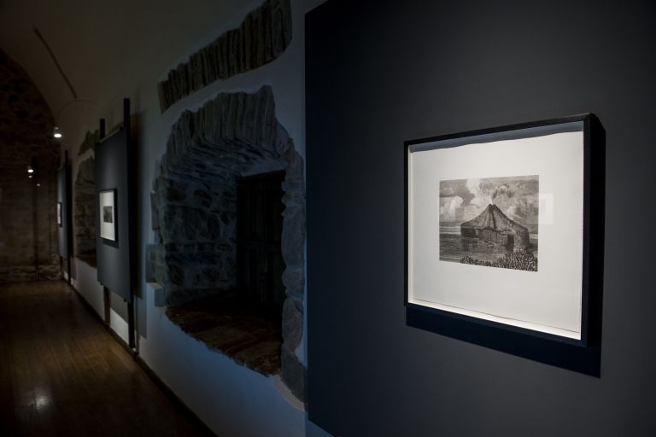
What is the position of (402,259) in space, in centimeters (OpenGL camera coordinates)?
(23, -13, -112)

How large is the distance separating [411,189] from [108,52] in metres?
3.62

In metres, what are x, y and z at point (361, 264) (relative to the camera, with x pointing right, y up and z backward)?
(0.11, -0.15, -1.25)

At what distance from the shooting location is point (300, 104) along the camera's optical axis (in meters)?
1.55

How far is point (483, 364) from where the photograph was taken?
3.14 feet

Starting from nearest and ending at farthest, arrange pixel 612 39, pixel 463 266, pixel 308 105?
pixel 612 39
pixel 463 266
pixel 308 105

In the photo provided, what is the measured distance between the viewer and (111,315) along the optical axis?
170 inches

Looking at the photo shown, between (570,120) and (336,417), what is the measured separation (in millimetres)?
1215

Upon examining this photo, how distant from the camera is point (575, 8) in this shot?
781 mm

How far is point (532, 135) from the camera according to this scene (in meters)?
0.81

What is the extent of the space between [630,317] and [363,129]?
85cm

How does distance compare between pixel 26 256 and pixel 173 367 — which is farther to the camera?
pixel 26 256

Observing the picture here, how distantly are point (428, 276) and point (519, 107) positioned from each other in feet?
1.59

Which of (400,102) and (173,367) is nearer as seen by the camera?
(400,102)

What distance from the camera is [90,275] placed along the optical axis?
5.27 meters

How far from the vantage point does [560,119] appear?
76 centimetres

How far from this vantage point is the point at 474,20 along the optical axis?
3.07ft

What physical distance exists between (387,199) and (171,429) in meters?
2.24

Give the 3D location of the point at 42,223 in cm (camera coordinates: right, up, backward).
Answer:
(-567, -9, -735)

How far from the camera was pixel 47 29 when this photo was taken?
424cm

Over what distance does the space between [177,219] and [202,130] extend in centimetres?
89

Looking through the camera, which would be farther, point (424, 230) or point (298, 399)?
point (298, 399)

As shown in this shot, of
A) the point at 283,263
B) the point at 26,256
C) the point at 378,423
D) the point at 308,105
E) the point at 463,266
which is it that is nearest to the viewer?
the point at 463,266
